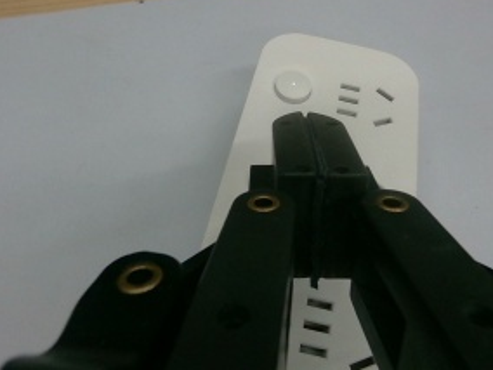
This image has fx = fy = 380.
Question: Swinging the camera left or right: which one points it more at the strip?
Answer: right

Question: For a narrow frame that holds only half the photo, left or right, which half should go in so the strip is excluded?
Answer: left

